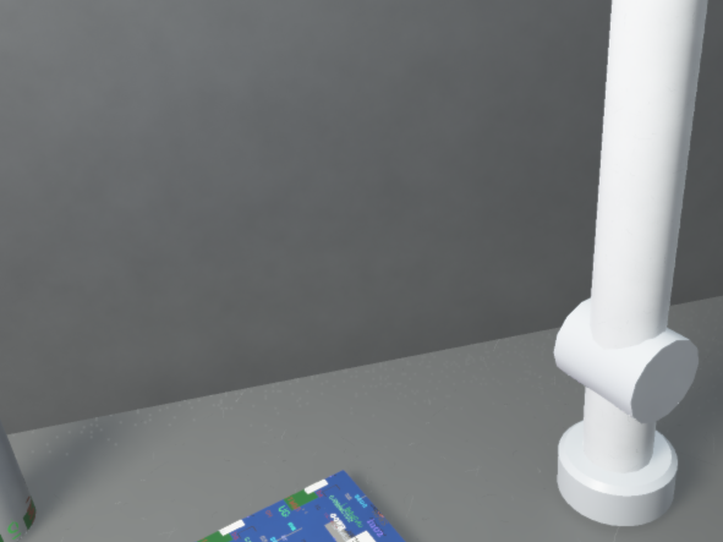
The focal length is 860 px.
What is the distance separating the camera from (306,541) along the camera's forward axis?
0.561m

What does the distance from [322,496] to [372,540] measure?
0.173 feet

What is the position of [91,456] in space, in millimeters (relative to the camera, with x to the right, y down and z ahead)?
(-211, 146, 666)

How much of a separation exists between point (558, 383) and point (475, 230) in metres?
0.189

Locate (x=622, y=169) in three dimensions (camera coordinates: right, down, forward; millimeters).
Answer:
(135, -53, 460)

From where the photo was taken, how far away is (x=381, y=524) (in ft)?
1.865

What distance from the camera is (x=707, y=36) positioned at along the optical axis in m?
0.775

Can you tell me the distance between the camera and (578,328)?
1.759ft

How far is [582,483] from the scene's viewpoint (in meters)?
0.562

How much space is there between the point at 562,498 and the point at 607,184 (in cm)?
23.4

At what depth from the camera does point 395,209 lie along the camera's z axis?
0.798 metres

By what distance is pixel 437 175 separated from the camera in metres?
0.789

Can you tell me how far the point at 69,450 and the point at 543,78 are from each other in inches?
19.93

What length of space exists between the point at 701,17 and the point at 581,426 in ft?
0.950

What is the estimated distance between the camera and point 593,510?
56.6cm

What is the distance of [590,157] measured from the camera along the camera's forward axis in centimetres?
81.2

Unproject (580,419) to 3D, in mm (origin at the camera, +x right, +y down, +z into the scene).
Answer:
(163, 110, 658)
